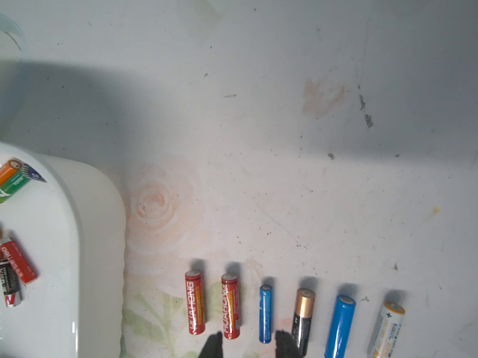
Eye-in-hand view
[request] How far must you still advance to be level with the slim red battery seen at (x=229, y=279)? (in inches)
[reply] 3.1 in from the fingertips.
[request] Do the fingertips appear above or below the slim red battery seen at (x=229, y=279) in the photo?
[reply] In the photo, the fingertips are below the slim red battery seen at (x=229, y=279).
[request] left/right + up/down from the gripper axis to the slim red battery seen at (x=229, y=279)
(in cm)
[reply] Go 1.0 cm to the left and 4.5 cm down.
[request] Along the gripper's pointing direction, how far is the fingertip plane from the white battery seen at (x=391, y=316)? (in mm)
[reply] It's 60 mm.
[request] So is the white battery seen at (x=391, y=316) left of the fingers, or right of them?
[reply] It's right for the white battery seen at (x=391, y=316).
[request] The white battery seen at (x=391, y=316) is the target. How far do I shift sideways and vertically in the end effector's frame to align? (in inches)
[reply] The in-plane displacement from the gripper axis to the white battery seen at (x=391, y=316) amounts to 4.2 in to the right and 2.3 in down.
